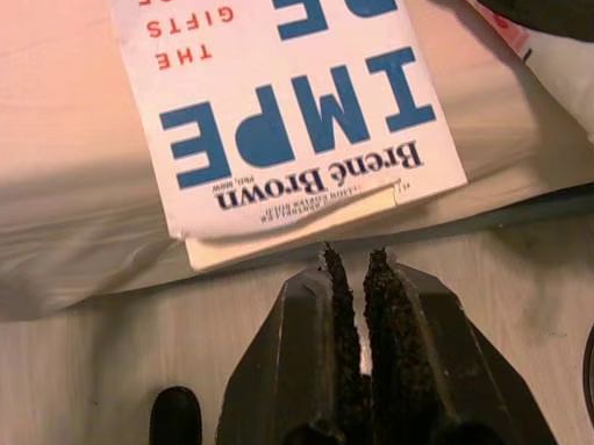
depth check: the spot at pixel [234, 285] beyond the spot at pixel [187, 19]? Return a boolean. True
depth check: the spot at pixel [498, 172] beyond the spot at pixel [320, 219]? Return a boolean. True
What is the Euclidean distance between the book at [284, 93] and the spot at pixel [15, 167]? Looks like 15.8 cm.
What is the distance between the camera and the book at [284, 93]? Close to 24.2 cm.
Tell me the distance from the camera to the spot at pixel [69, 151]. Depth: 26.3 cm.
How far is the spot at pixel [474, 134] from the spot at pixel [320, 219]? Estimated: 10.9 cm.
